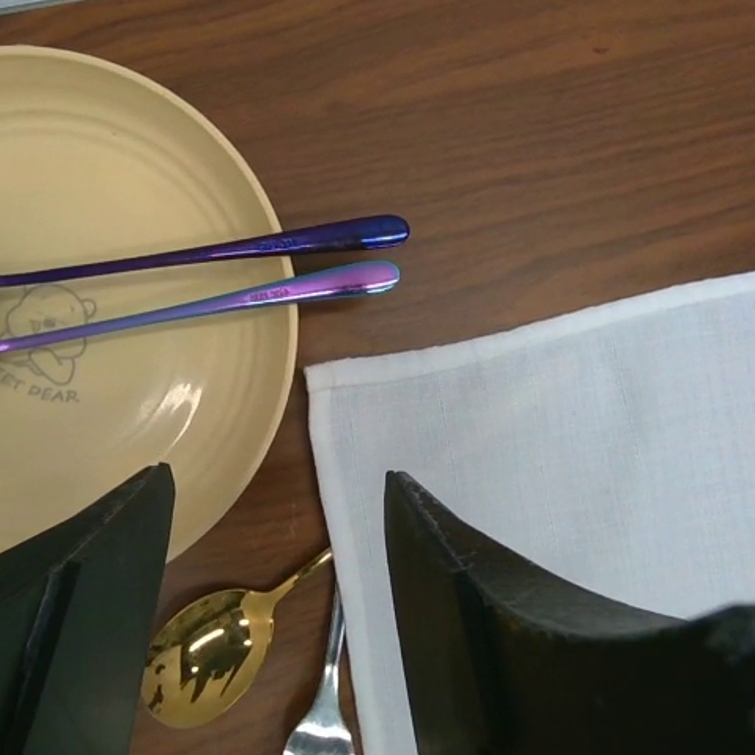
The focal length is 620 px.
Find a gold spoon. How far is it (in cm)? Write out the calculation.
Pixel: (198, 653)
Edge pixels: (203, 596), (264, 658)
Size in the image = √((264 − 203)² + (658 − 596)²) = 87 px
Physical size ≈ 3.2 cm
Depth = focal length × physical size ÷ size in the image = 620 × 3.2 ÷ 87 = 22.8 cm
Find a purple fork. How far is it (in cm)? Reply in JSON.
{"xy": [143, 315], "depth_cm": 21.9}
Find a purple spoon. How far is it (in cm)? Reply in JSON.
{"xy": [112, 266], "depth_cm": 21.8}
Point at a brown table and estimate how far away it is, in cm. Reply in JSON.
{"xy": [552, 142], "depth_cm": 25.4}
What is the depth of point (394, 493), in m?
0.135
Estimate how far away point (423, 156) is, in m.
0.251
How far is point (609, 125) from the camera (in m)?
0.255
